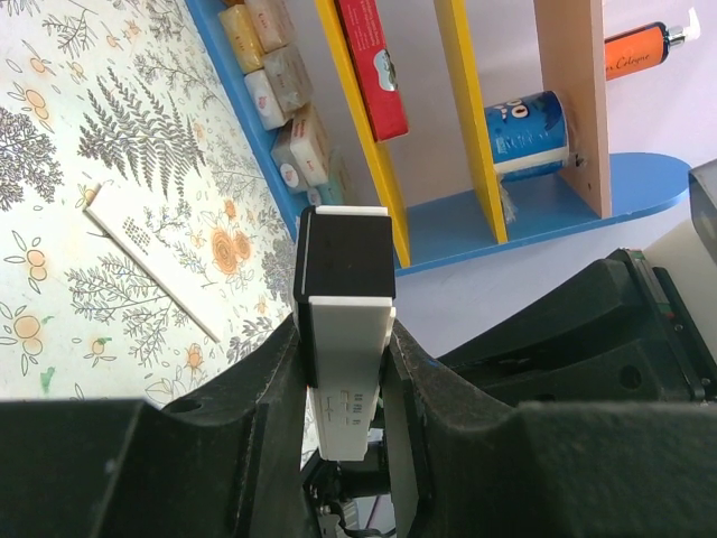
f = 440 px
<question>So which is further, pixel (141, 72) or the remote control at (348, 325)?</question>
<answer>Pixel (141, 72)</answer>
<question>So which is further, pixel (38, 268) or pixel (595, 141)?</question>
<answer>Pixel (595, 141)</answer>
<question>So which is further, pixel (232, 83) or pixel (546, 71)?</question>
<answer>Pixel (546, 71)</answer>
